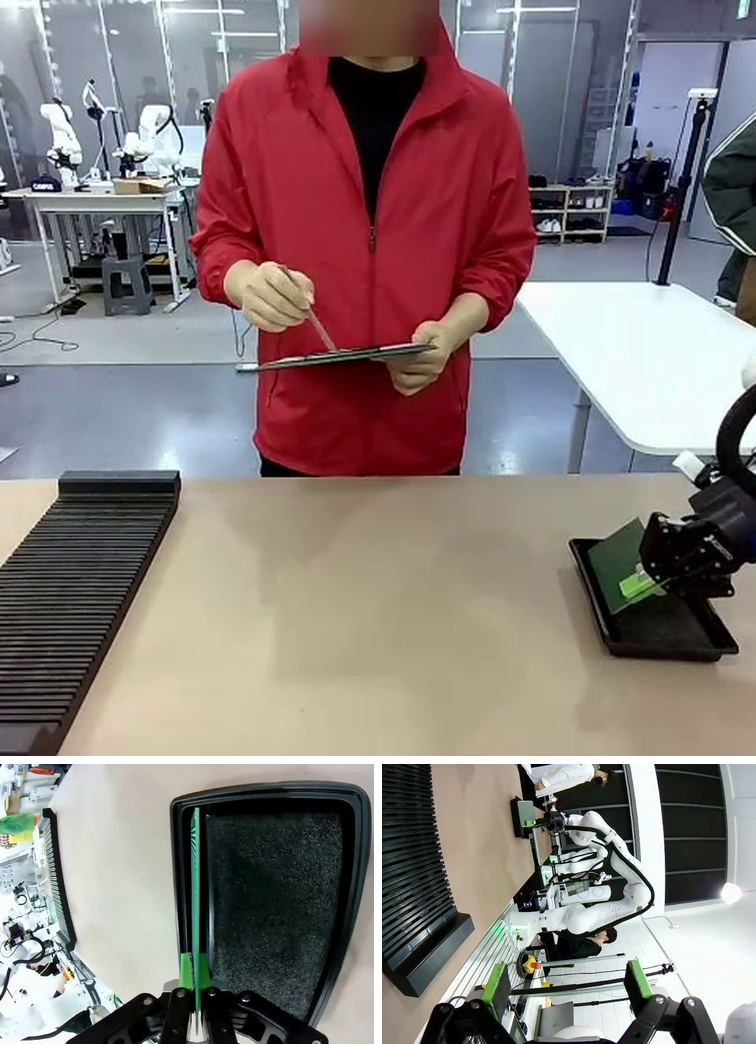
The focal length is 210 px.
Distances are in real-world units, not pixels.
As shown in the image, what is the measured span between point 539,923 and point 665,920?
15.088 feet

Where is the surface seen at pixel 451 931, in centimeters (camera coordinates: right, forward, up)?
(-16.9, 27.1, -3.5)

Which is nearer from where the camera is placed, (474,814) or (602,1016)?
(474,814)

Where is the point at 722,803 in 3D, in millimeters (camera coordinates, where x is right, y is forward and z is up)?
(4153, 4122, 2810)

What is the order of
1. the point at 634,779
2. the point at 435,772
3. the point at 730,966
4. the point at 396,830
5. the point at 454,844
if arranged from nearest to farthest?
the point at 396,830, the point at 435,772, the point at 454,844, the point at 730,966, the point at 634,779

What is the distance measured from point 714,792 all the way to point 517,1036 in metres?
6.333

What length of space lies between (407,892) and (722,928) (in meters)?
5.373

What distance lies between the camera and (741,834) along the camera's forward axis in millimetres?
3866

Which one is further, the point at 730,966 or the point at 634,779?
the point at 634,779

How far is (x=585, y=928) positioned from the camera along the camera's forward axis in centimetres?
98.8

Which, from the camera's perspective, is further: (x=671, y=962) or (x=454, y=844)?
(x=671, y=962)

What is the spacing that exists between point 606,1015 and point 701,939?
269.8 centimetres

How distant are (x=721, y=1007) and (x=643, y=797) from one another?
4.402 m

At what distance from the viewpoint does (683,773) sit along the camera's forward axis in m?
3.924

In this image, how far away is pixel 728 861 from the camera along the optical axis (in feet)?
15.387

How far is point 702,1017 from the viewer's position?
0.273 ft

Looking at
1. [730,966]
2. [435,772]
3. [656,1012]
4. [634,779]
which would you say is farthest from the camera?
[634,779]

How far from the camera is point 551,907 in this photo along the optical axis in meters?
2.316

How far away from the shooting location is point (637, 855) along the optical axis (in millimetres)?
4784

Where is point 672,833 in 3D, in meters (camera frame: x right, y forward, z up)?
(2.563, 4.569, 1.814)

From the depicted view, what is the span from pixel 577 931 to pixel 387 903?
859 millimetres

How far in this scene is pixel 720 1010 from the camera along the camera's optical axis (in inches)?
86.17

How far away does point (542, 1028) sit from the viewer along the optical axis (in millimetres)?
1010
